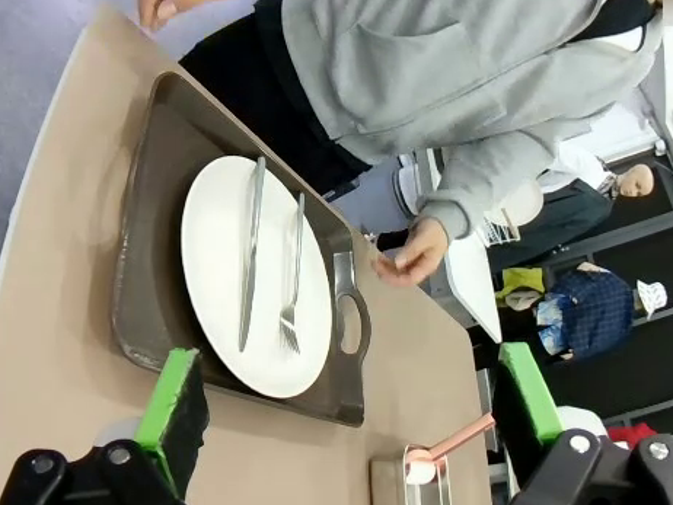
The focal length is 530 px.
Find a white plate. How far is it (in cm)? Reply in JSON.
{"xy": [219, 204], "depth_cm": 51.2}
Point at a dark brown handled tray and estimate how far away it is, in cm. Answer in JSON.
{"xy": [187, 133], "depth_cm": 52.2}
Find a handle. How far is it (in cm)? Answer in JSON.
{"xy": [442, 448], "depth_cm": 68.1}
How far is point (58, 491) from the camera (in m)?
0.084
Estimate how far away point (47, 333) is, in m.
0.315
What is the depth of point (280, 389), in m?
0.500
